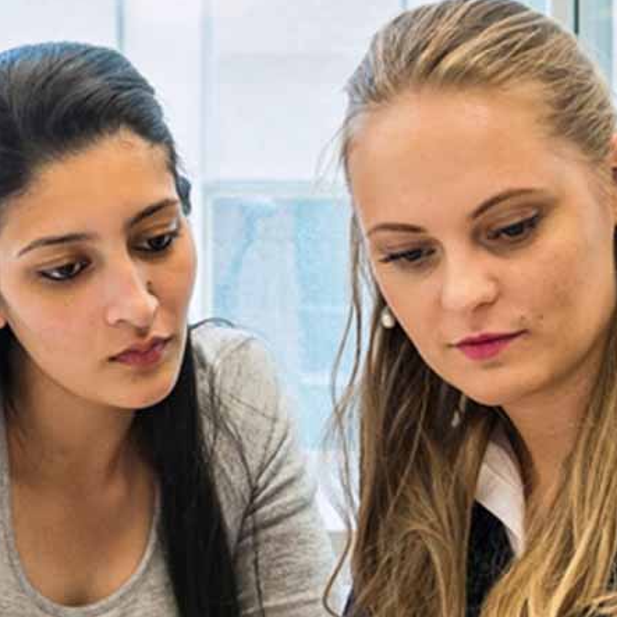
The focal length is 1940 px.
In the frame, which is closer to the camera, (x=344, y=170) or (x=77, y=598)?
(x=344, y=170)

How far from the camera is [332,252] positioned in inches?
111

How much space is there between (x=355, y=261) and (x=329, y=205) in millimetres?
1339

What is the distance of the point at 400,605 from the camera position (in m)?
1.41

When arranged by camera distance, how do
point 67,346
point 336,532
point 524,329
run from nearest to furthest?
point 524,329, point 67,346, point 336,532

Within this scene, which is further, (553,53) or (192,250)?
(192,250)

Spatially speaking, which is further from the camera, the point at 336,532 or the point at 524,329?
the point at 336,532

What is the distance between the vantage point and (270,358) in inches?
75.3

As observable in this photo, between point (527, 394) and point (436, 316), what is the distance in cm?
9

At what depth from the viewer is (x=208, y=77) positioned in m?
2.81

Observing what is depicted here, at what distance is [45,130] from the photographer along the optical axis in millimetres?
1681

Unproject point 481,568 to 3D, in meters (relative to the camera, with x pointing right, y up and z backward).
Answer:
(0.12, -0.19, -1.41)

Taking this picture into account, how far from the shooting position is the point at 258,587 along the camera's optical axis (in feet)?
5.81

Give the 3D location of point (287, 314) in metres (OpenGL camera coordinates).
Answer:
(-0.03, -0.01, -2.80)

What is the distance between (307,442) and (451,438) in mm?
1348

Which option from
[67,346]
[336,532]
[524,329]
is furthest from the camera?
[336,532]

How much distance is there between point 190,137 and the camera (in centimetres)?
280

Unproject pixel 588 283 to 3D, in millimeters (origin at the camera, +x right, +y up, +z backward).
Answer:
(186, 16, -1324)

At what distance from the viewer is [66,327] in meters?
1.66

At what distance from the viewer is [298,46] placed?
9.28ft

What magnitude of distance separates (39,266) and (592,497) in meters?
0.59

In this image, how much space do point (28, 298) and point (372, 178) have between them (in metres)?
0.44

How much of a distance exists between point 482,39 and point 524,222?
14cm
